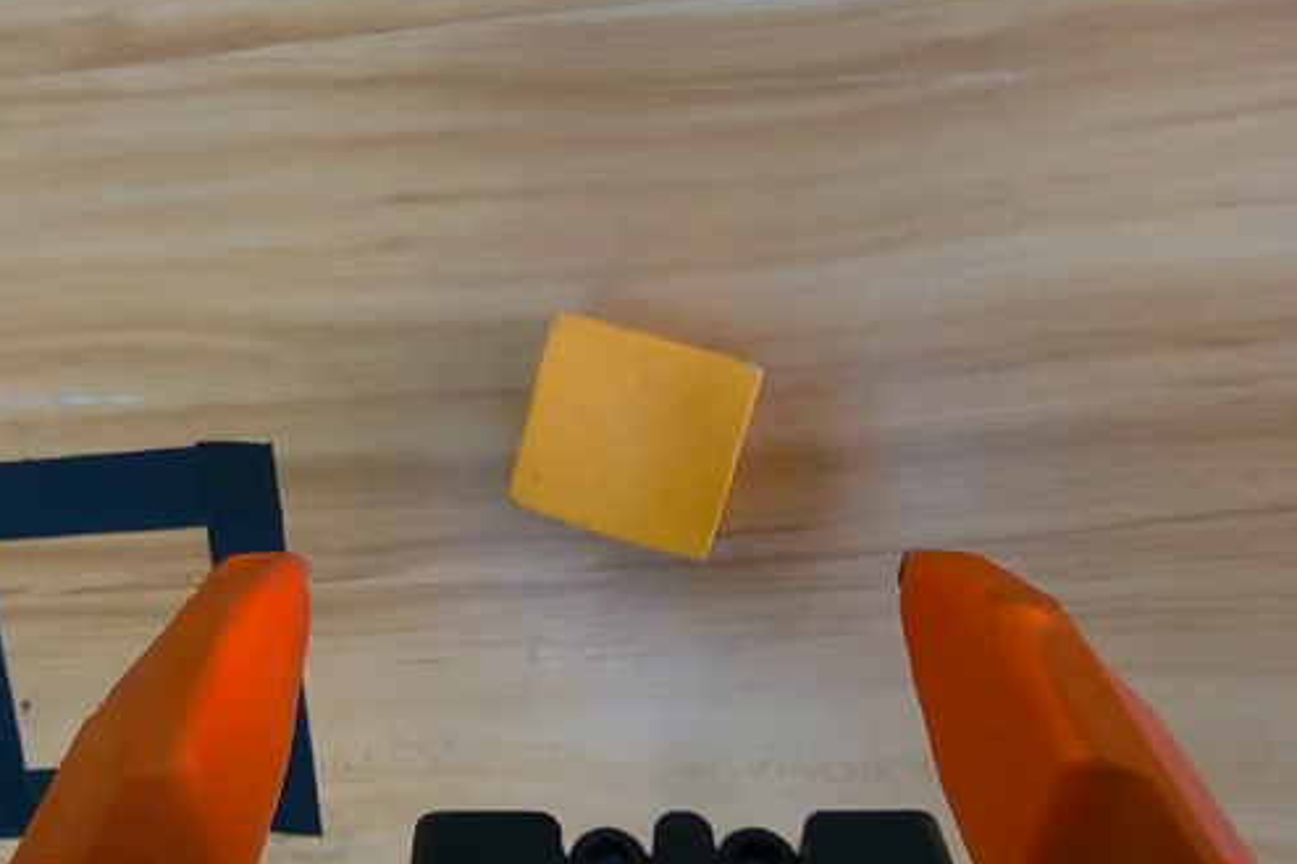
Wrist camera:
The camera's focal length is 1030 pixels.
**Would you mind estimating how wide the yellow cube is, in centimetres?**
The yellow cube has a width of 3.9 cm.

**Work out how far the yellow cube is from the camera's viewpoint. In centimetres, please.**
The yellow cube sits 19.3 cm from the camera.

